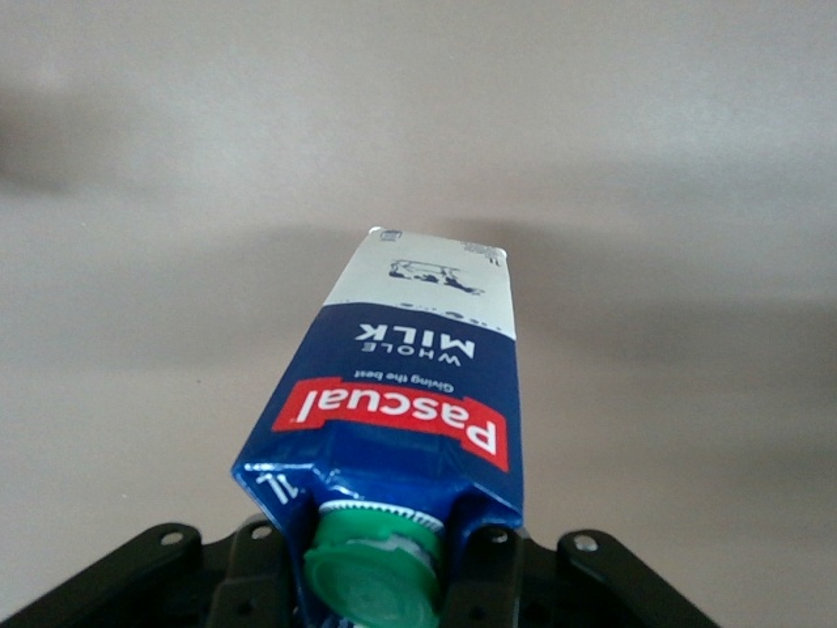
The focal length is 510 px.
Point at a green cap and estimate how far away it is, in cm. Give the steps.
Position in the image: (373, 561)
Edge pixels: (305, 566), (434, 569)
Size in pixels = √((434 − 305)² + (569 − 566)²) = 129 px
Physical size ≈ 2.7 cm
Distance = focal length × physical size / size in pixels = 510 × 2.7 / 129 = 10.7 cm
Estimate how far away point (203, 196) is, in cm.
40.2
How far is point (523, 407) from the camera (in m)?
0.452
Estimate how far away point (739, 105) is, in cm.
37.3
